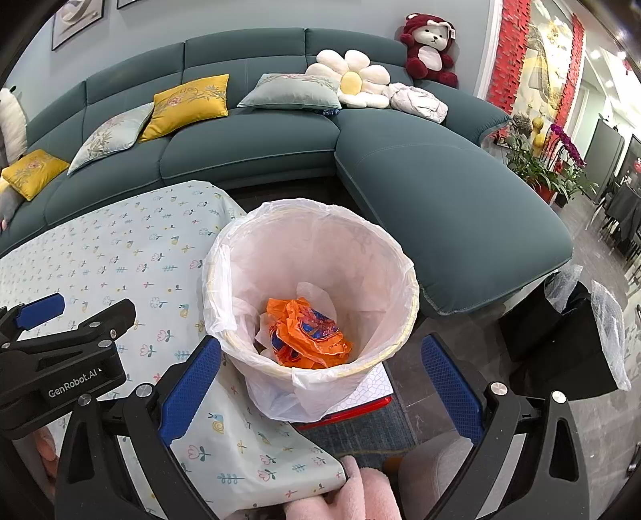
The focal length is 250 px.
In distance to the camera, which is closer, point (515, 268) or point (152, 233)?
point (152, 233)

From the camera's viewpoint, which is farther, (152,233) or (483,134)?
(483,134)

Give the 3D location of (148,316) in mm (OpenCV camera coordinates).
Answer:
(-216, 58, 250)

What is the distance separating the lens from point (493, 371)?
655mm

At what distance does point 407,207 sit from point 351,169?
0.964 ft

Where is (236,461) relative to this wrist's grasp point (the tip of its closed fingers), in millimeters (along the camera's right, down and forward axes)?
(-79, 137, 35)

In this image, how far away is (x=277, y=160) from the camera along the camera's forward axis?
0.852 m

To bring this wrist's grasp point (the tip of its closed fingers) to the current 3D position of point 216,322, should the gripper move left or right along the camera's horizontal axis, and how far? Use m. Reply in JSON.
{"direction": "left", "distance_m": 0.103}

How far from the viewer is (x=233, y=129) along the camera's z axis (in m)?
0.784

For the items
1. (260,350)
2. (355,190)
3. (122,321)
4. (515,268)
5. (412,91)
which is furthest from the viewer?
(412,91)

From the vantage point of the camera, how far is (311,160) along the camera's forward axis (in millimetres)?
890

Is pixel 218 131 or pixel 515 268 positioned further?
pixel 218 131

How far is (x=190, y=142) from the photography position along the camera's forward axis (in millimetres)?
743

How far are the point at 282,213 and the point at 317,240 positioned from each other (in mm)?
74

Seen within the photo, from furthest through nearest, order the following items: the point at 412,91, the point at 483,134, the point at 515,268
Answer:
the point at 412,91
the point at 483,134
the point at 515,268

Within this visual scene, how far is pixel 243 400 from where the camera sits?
24.4 cm

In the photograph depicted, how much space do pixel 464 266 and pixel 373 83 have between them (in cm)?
127.1

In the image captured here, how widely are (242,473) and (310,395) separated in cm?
10.4

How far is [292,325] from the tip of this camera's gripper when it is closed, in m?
0.226

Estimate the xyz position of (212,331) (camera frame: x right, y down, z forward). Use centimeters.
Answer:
(-10.4, 5.9, 21.5)

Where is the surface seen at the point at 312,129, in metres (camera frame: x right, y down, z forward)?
(-0.037, -0.534, 0.839)

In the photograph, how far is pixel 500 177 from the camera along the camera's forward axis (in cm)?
64.4

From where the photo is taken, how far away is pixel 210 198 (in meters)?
0.413

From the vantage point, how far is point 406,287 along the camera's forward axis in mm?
282

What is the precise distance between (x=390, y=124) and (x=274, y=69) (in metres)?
0.758

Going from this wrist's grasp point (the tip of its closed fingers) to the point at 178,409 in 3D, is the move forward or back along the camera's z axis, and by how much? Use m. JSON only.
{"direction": "back", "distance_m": 0.068}

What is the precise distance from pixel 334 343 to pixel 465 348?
0.622 m
